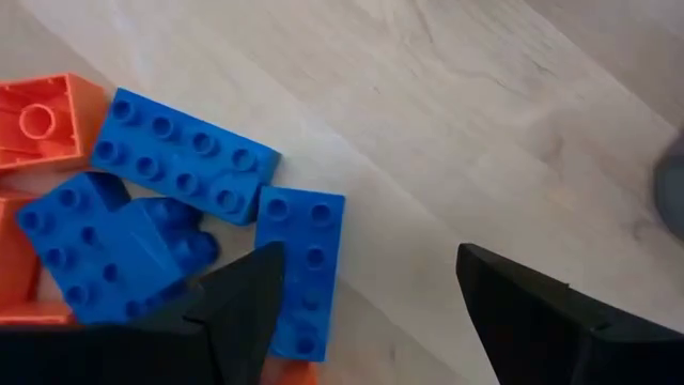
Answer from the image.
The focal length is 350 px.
1. Which way would a fan aimed from the small blue block @ [305, 266] at the long blue block @ [188, 166] push the air, left or right as seen by the camera?
left
2. To fix the centring error on the long blue block @ [188, 166], should the camera be rotated right or left?
left
